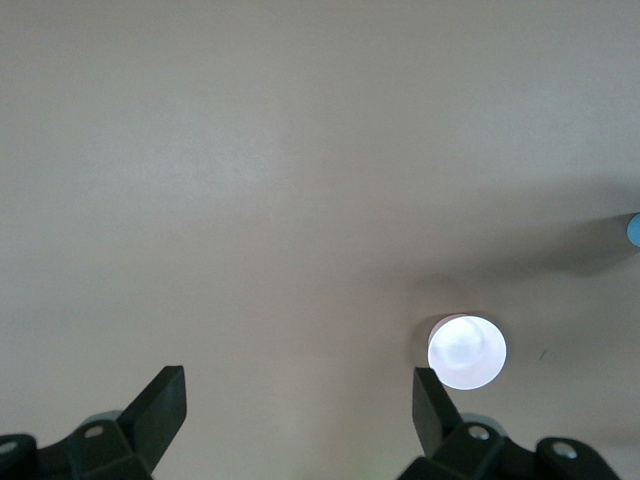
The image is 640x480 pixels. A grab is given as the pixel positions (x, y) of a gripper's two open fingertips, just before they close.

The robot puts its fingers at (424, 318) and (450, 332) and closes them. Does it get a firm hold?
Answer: Yes

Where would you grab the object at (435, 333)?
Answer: [[423, 326], [442, 336]]

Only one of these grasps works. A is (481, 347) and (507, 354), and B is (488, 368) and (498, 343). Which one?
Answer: A

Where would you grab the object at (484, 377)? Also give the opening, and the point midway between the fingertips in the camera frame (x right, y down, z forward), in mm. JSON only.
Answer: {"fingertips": [[474, 351], [511, 363]], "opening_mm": 64, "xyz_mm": [275, 183, 623]}

